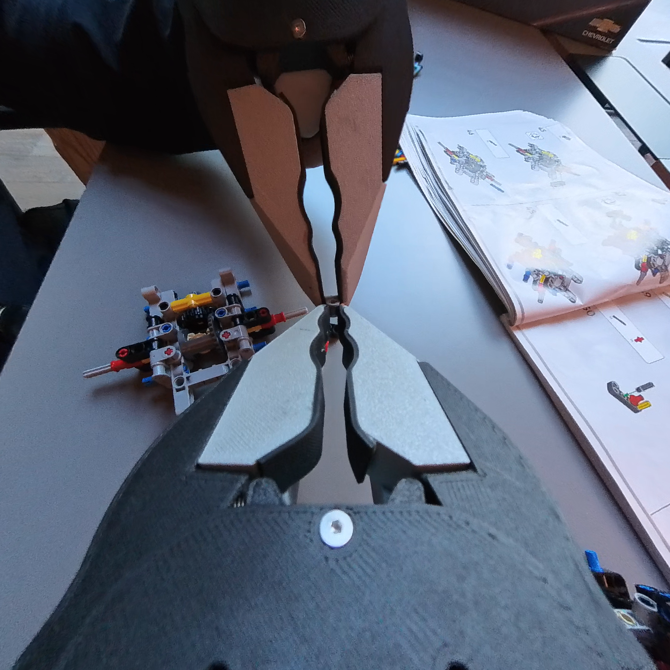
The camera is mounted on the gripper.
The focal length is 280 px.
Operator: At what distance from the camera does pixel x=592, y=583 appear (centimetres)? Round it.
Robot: Its depth is about 5 cm.
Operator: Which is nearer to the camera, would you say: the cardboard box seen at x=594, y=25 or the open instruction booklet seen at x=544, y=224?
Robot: It looks like the open instruction booklet is nearer.
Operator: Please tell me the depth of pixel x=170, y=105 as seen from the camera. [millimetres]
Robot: Somewhere near 228 mm.
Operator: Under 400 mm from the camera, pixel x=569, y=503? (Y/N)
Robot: Y
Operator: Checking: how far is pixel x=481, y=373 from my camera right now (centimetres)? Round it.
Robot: The camera is 20 cm from pixel x=481, y=373.
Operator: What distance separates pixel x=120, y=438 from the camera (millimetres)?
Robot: It's about 161 mm away.
